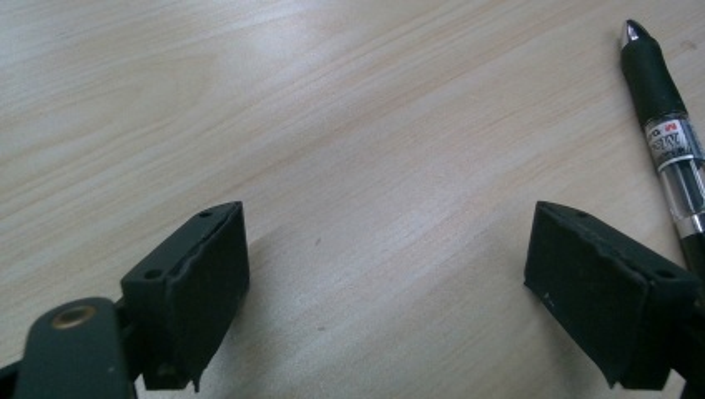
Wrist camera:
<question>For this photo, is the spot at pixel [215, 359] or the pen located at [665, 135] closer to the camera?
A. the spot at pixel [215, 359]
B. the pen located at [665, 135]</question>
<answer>A</answer>
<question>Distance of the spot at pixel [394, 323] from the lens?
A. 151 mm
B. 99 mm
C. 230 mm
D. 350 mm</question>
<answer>B</answer>
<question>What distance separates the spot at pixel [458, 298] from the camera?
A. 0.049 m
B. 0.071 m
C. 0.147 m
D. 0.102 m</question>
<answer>D</answer>
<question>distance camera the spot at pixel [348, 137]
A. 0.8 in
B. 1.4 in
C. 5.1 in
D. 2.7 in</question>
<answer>C</answer>
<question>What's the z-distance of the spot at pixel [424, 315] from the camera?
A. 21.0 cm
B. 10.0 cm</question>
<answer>B</answer>
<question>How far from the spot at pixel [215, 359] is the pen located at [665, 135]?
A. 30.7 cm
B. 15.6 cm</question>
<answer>B</answer>
